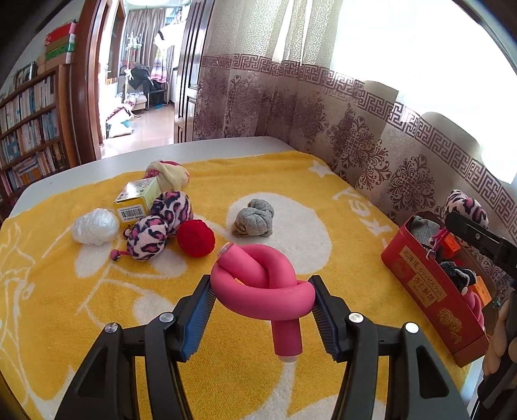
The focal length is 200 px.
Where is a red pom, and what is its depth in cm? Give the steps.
Pixel: (195, 238)
Opposite edges: (181, 223), (209, 253)
Size in the image = √((209 − 181)² + (253 − 223)²) = 41 px
Actual size ≈ 4.0 cm
Depth = focal length × actual size / size in the image = 200 × 4.0 / 41 = 19.5 cm
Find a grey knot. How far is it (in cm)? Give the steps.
Pixel: (255, 218)
Opposite edges: (236, 216), (272, 220)
Size in the image = √((272 − 236)² + (220 − 216)²) = 36 px
Actual size ≈ 4.1 cm
Depth = focal length × actual size / size in the image = 200 × 4.1 / 36 = 22.8 cm
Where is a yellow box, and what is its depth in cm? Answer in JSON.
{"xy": [137, 200], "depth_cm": 18.2}
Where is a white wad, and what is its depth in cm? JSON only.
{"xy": [95, 225], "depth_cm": 16.2}
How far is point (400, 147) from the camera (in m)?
0.280
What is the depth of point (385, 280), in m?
0.216
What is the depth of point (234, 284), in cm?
9.5
